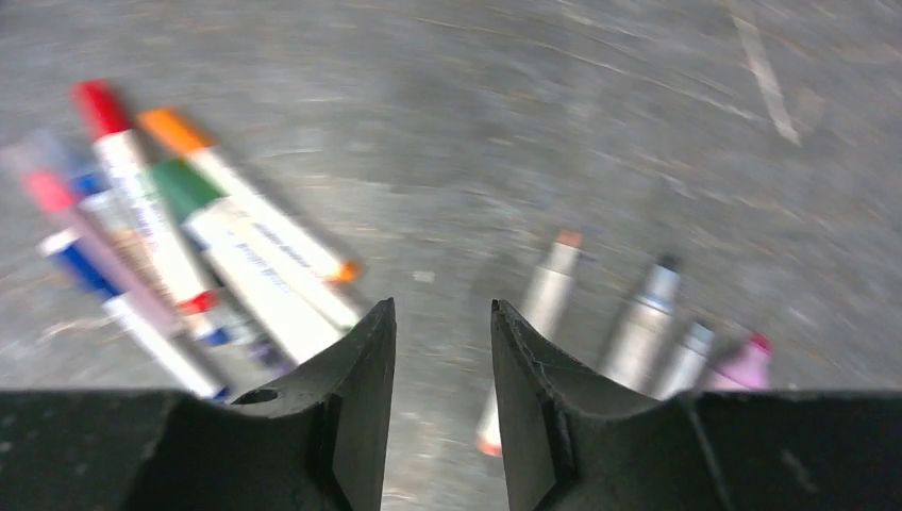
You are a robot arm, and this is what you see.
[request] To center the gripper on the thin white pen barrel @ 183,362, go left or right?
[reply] left
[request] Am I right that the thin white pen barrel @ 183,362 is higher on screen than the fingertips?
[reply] no
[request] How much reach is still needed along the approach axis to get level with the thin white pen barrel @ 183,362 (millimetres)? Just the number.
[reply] 20
